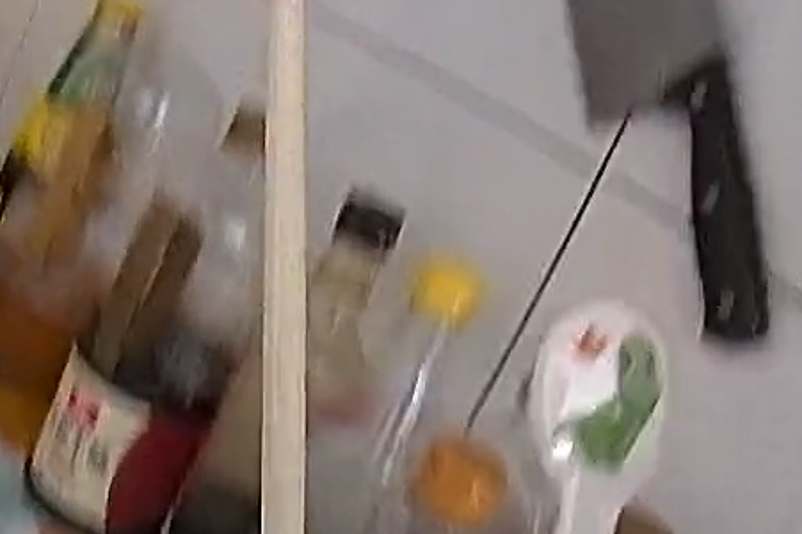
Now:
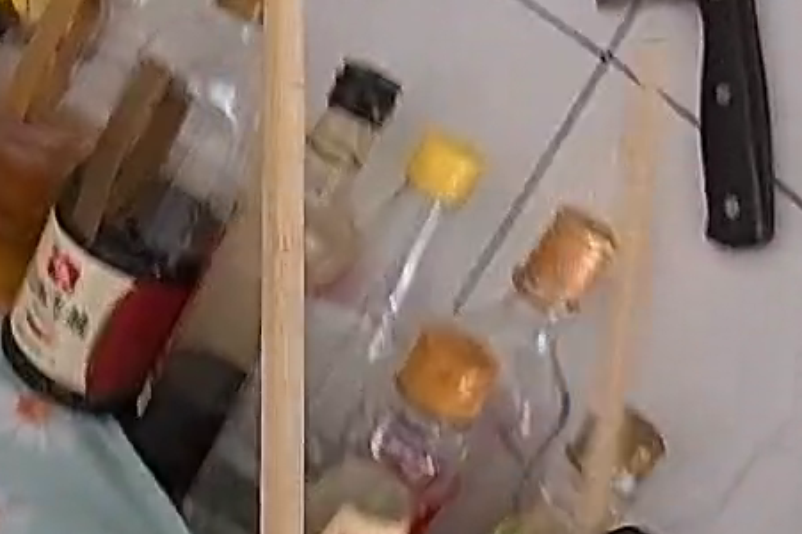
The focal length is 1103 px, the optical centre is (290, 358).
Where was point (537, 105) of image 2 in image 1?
[536, 226]
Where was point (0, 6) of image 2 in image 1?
[18, 155]
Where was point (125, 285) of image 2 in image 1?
[143, 421]
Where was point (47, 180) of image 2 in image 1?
[65, 322]
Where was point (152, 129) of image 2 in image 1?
[166, 267]
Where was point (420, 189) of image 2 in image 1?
[425, 313]
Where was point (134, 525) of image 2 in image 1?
out of view
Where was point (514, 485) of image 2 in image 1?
out of view
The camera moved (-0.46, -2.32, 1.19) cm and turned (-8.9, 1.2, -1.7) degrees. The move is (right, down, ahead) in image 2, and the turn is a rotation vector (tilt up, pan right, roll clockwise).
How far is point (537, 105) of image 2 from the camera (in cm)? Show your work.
Match in image 1: (536, 226)
Lens distortion: too large to triangulate
Depth ≈ 50.2 cm
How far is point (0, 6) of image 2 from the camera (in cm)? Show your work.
Match in image 1: (18, 155)
Lens distortion: too large to triangulate
Depth ≈ 71.0 cm
